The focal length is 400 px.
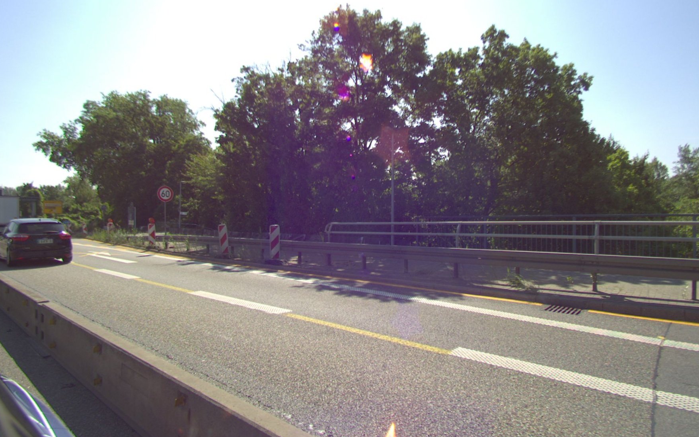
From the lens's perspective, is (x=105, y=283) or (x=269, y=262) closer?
(x=105, y=283)

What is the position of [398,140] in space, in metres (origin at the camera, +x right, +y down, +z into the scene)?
(1.88, -2.91, 15.26)

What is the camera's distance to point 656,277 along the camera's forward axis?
6.03 metres

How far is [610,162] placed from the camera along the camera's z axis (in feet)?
39.0

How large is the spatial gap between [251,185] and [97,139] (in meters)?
39.6

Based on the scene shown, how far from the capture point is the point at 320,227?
19315mm

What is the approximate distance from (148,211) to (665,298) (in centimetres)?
4867

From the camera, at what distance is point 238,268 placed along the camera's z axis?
12.8m

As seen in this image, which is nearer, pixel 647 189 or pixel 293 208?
pixel 647 189

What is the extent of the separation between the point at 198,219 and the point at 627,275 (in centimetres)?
3822

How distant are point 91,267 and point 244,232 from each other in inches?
416

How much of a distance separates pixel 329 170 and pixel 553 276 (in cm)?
996

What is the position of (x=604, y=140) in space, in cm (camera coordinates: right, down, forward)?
(794, -237, 1224)

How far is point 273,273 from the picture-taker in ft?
37.7

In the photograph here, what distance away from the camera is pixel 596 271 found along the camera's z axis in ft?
21.6

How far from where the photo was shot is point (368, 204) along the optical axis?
54.0ft

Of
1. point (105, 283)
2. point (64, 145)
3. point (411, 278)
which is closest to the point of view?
point (411, 278)

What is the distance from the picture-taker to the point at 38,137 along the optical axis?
56178 millimetres

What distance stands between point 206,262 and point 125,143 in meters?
43.6

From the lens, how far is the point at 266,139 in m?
21.0

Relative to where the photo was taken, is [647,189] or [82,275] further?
[647,189]

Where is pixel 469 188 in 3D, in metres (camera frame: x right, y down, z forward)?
(4.41, -1.07, 14.49)

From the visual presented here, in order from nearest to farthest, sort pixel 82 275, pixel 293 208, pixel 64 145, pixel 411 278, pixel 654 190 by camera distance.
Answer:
pixel 411 278 → pixel 82 275 → pixel 654 190 → pixel 293 208 → pixel 64 145
